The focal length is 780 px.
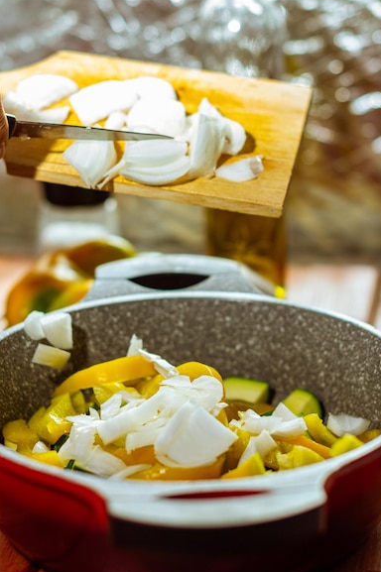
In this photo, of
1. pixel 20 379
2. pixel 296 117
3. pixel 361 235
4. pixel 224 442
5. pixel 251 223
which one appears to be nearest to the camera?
pixel 224 442

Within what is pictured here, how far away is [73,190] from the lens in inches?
51.3

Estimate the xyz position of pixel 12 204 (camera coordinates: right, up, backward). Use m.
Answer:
(-0.41, 0.19, -1.78)

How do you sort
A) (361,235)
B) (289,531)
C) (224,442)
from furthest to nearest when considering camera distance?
(361,235), (224,442), (289,531)

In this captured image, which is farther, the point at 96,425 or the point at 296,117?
the point at 296,117

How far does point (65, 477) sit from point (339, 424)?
1.25 ft

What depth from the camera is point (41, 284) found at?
1.21 m

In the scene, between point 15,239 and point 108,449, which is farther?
point 15,239

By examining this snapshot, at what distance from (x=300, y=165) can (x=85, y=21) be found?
54 cm

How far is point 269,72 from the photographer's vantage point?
4.35 feet

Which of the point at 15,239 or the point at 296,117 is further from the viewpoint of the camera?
the point at 15,239

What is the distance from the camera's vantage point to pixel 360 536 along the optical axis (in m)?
0.62

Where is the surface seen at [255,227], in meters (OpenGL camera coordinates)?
(0.11, 0.10, -1.32)

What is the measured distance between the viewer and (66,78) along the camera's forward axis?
1.03 m

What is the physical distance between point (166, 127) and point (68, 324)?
0.26 metres

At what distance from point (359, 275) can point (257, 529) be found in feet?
3.68

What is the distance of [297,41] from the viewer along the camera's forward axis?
5.12 feet

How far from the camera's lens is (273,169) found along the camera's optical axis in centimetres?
94

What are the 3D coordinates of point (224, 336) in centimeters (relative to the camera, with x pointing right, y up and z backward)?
(4, -6, -92)

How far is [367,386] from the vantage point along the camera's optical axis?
0.82m

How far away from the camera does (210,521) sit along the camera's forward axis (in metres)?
0.48

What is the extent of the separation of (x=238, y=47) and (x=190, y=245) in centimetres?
53

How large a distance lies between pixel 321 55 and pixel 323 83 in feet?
0.18
